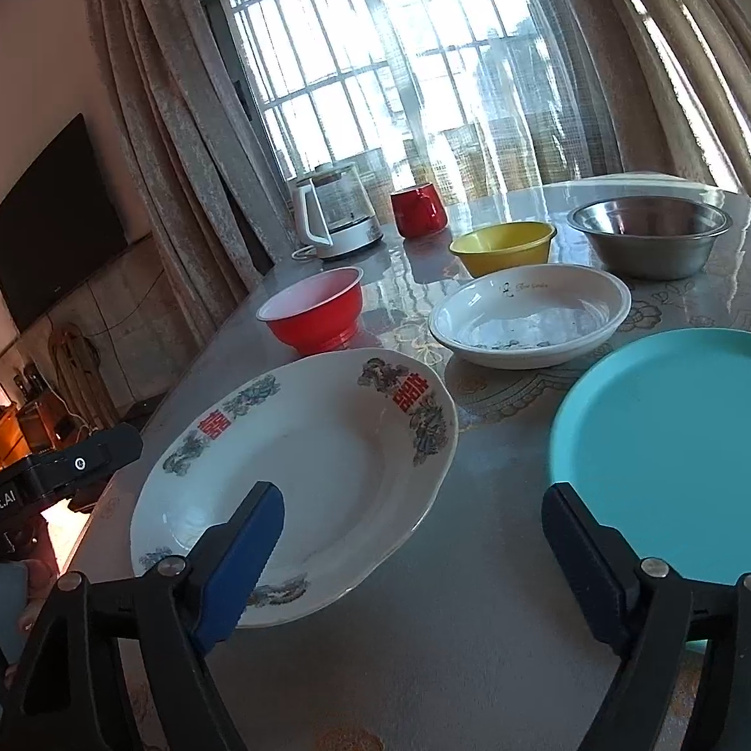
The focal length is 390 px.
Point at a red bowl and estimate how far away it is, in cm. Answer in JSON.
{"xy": [318, 311], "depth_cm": 33.1}
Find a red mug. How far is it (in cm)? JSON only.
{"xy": [417, 212], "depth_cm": 61.5}
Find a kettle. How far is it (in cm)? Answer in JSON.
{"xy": [333, 214], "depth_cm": 66.6}
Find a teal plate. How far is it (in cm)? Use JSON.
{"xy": [721, 474], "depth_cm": 13.5}
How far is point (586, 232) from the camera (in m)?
0.304
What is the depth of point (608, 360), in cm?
20.6
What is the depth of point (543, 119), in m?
0.938
